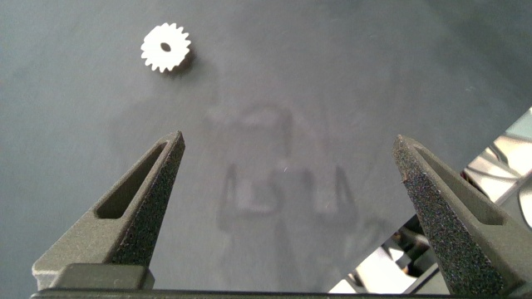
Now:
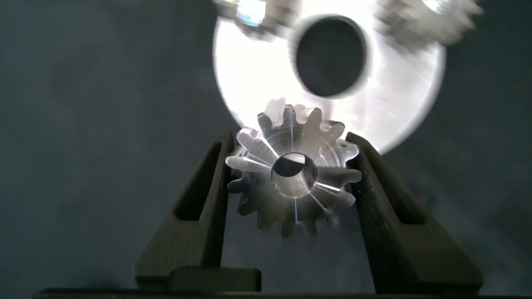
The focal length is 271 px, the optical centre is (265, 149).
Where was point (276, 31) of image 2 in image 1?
out of view
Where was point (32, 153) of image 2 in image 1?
out of view
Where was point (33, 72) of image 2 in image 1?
out of view
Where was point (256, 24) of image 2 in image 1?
out of view
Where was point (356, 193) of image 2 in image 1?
on the gripper
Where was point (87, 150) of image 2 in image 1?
out of view
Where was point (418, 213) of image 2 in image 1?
on the gripper
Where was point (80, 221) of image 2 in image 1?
out of view
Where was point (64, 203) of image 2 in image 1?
out of view
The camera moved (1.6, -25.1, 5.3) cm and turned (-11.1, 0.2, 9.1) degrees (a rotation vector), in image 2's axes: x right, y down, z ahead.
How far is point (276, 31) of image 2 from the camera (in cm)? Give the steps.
Match in image 1: out of view, so can't triangulate
Depth by eye: about 16.4 cm
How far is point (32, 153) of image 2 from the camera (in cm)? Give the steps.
Match in image 1: out of view, so can't triangulate
Depth by eye: about 18.3 cm
